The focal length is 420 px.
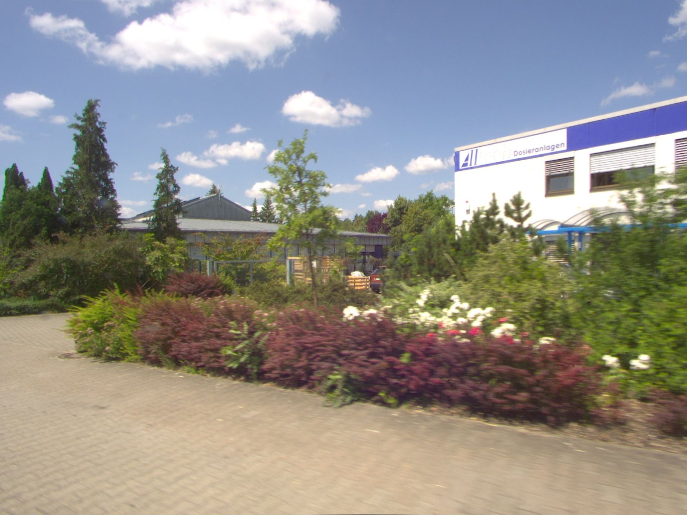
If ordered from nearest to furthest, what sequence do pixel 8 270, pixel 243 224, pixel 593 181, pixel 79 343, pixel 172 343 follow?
pixel 172 343, pixel 79 343, pixel 593 181, pixel 8 270, pixel 243 224

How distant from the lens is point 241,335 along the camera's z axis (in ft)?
18.3

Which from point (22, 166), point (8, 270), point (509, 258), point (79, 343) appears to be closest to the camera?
point (509, 258)

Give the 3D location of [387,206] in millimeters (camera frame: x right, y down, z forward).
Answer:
(4803, -5311, 45549)

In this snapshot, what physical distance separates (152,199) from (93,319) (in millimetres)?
15435

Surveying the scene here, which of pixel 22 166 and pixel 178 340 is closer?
pixel 178 340

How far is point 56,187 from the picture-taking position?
1962 centimetres

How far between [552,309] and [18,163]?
817 inches

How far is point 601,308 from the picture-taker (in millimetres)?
5794

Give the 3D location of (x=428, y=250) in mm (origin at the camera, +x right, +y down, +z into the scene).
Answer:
(1697, -130, 8271)

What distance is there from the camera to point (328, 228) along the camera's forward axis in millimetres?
7795

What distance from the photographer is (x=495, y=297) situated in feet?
20.1

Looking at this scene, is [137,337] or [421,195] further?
[421,195]

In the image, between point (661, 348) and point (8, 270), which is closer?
point (661, 348)

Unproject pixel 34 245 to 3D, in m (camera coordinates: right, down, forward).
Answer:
(-10.64, -0.39, 15.16)

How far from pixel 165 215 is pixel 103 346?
49.2 feet

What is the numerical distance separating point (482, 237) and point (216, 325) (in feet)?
16.2

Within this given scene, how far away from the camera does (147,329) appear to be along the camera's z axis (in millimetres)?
6454

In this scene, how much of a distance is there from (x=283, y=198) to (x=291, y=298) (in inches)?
128

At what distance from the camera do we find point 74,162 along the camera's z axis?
18.0 m

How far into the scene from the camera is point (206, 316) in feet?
22.0

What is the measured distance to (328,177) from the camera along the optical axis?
25.5 feet

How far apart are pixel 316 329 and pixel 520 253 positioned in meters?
2.98
